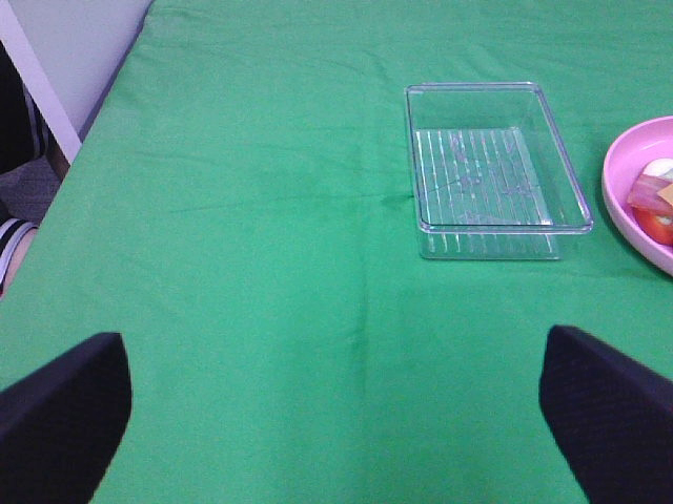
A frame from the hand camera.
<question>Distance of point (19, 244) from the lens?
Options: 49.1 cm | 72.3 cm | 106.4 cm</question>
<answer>49.1 cm</answer>
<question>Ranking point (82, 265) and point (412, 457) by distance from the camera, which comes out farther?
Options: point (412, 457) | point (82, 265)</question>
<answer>point (82, 265)</answer>
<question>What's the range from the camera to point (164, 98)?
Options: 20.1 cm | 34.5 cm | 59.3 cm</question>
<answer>59.3 cm</answer>
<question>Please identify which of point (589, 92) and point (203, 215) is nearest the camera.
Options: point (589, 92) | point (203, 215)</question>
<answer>point (203, 215)</answer>
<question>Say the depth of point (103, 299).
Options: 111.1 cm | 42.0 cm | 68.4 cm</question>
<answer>42.0 cm</answer>
